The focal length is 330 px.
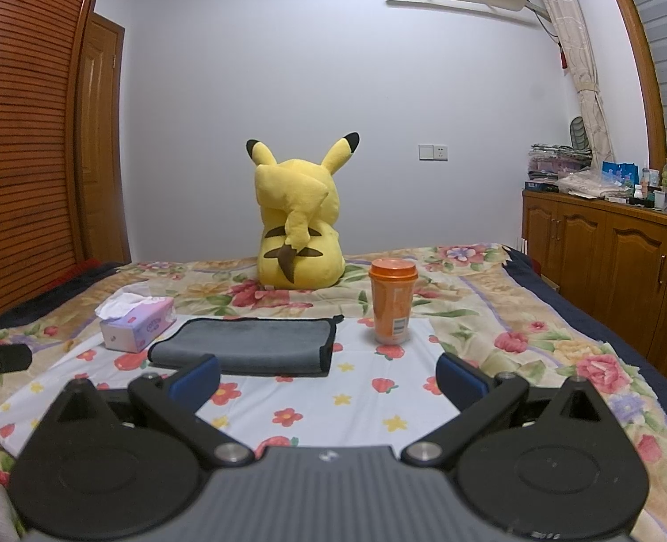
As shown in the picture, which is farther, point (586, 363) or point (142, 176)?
point (142, 176)

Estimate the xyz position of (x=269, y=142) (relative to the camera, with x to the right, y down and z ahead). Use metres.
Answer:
(-0.364, -0.735, 1.745)

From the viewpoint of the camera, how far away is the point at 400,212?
1.83 meters

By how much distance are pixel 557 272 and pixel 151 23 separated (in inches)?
116.85

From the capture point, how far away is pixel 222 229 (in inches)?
74.28

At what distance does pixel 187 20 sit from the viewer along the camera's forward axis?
1507 millimetres

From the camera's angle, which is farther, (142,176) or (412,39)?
(142,176)

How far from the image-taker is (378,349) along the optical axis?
0.53 metres

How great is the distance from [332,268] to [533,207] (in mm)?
1439

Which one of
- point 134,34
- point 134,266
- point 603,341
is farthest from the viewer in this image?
point 134,34

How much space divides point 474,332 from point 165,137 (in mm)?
1993

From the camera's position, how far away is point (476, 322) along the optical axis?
632 millimetres

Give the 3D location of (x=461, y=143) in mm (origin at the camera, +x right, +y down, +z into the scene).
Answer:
(746, -743, 1702)

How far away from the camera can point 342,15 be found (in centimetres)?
151.6

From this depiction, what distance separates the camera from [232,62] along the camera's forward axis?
5.270 feet

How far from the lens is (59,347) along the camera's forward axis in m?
0.51

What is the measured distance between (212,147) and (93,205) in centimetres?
81.1

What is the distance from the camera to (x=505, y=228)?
182.1 centimetres

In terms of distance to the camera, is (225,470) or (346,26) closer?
(225,470)

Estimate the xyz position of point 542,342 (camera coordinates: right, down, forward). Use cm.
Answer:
(40.3, 13.5, 52.8)

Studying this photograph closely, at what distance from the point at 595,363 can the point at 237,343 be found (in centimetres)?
63.0

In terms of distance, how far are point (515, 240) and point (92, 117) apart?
2733mm

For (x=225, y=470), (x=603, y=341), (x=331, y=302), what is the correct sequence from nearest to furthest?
(x=225, y=470) → (x=603, y=341) → (x=331, y=302)
